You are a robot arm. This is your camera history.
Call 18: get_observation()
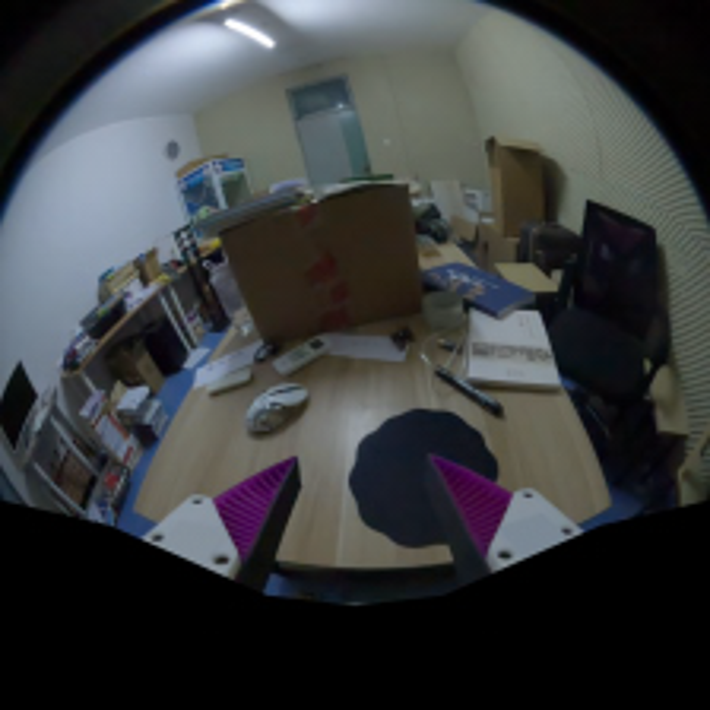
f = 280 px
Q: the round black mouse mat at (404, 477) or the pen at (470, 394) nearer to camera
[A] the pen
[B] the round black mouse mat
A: [B] the round black mouse mat
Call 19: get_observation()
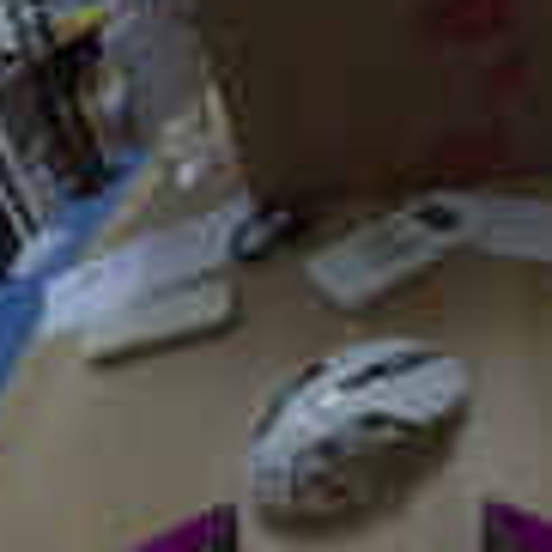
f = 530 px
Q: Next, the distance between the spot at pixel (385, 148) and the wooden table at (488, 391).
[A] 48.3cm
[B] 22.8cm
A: [B] 22.8cm
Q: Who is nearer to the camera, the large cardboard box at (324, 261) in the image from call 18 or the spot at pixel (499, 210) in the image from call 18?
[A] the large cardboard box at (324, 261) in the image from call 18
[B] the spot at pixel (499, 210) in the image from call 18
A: [A] the large cardboard box at (324, 261) in the image from call 18
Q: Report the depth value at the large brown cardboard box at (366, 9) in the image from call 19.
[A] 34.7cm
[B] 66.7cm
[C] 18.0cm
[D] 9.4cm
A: [A] 34.7cm
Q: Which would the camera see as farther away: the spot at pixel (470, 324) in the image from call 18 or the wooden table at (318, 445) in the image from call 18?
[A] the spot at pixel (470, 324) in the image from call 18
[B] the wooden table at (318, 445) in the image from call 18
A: [A] the spot at pixel (470, 324) in the image from call 18
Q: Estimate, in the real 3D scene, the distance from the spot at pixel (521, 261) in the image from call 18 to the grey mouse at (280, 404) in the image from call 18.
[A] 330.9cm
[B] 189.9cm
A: [B] 189.9cm
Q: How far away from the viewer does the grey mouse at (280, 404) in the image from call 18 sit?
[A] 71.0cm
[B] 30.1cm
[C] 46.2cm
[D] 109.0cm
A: [C] 46.2cm
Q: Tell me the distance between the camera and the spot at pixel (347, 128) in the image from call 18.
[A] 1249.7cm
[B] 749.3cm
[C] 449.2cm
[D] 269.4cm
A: [D] 269.4cm
